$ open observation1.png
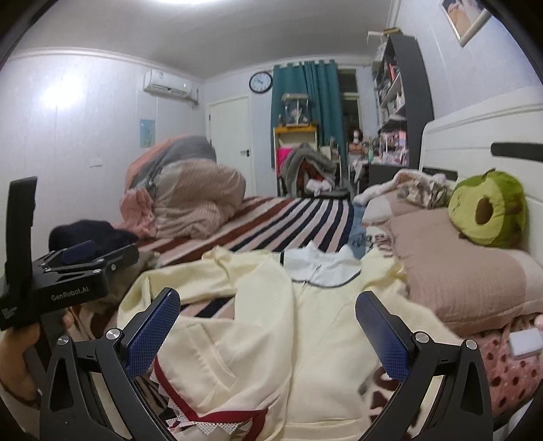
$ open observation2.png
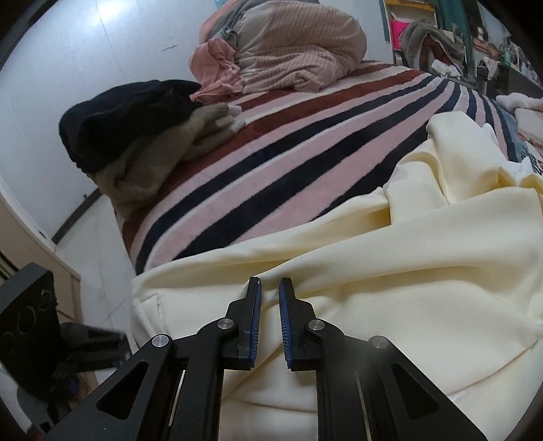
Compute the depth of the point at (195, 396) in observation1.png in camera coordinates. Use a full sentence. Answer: The picture puts the point at (195, 396) in observation1.png at a depth of 0.19 meters.
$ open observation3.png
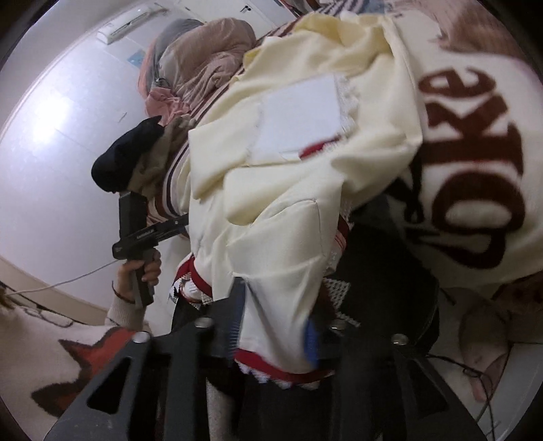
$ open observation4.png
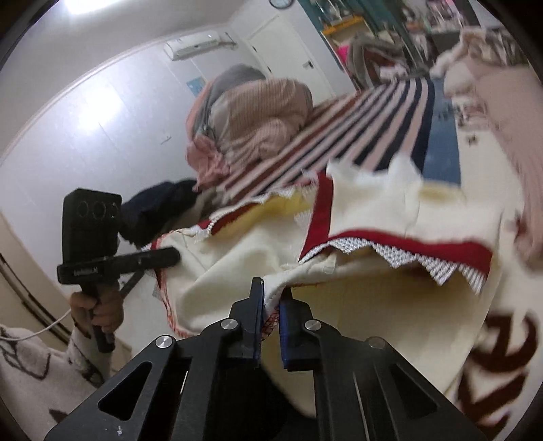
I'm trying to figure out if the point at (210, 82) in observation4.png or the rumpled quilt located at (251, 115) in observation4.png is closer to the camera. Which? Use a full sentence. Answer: In the depth comparison of the point at (210, 82) in observation4.png and the rumpled quilt located at (251, 115) in observation4.png, the closer one is the rumpled quilt located at (251, 115) in observation4.png.
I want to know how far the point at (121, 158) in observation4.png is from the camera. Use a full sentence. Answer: The camera sees the point at (121, 158) in observation4.png at a depth of 1.82 meters.
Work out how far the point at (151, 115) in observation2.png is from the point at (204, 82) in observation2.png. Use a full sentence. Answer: As the crow flies, the point at (151, 115) in observation2.png to the point at (204, 82) in observation2.png is 0.46 meters.
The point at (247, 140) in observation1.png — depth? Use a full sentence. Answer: The point at (247, 140) in observation1.png is at a depth of 3.29 meters.
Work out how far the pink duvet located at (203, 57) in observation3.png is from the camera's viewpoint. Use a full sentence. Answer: The camera sees the pink duvet located at (203, 57) in observation3.png at a depth of 0.62 meters.
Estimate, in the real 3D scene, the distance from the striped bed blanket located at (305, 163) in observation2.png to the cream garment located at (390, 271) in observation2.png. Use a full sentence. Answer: The estimated distance from the cream garment located at (390, 271) in observation2.png to the striped bed blanket located at (305, 163) in observation2.png is 0.17 meters.
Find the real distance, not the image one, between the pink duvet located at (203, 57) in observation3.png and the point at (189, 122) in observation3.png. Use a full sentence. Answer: From the pink duvet located at (203, 57) in observation3.png to the point at (189, 122) in observation3.png it is 0.42 meters.
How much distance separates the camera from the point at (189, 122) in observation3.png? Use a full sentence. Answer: The depth of the point at (189, 122) in observation3.png is 0.53 meters.
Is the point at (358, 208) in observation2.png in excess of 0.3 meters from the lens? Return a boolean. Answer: False
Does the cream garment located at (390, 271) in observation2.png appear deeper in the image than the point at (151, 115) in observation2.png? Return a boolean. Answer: False
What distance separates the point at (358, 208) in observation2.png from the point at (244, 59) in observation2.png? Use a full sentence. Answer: As the crow flies, the point at (358, 208) in observation2.png to the point at (244, 59) in observation2.png is 0.65 meters.
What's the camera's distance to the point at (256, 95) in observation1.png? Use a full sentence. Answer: The picture puts the point at (256, 95) in observation1.png at a depth of 2.98 meters.
